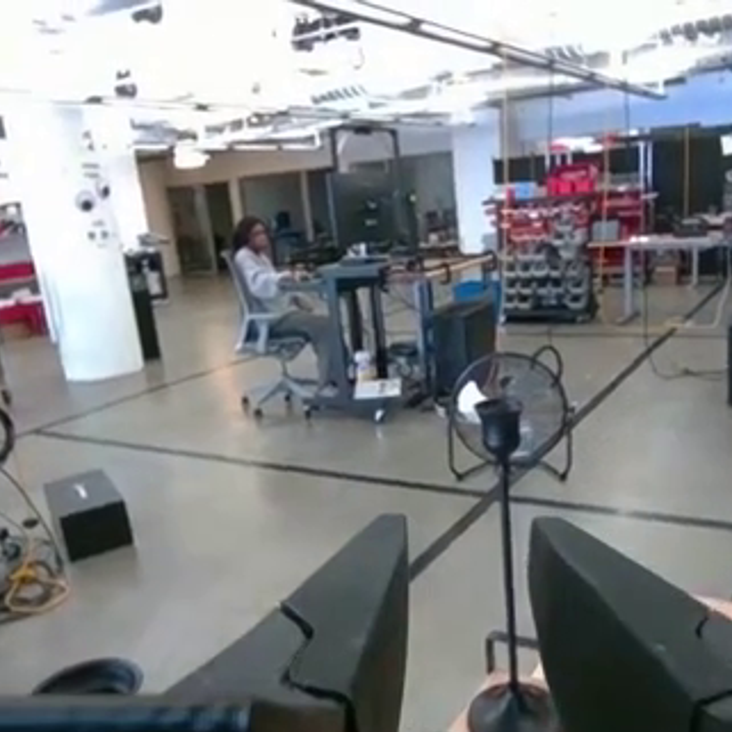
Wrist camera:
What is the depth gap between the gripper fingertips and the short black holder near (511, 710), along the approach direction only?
Around 30.8 centimetres to go.
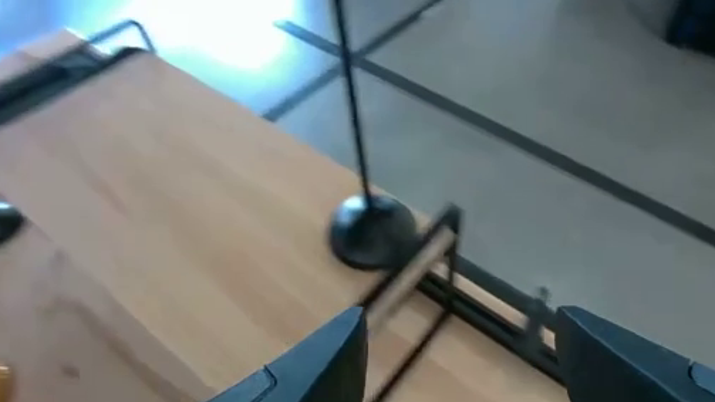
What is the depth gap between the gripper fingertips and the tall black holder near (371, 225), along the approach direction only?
Around 23.6 centimetres to go.
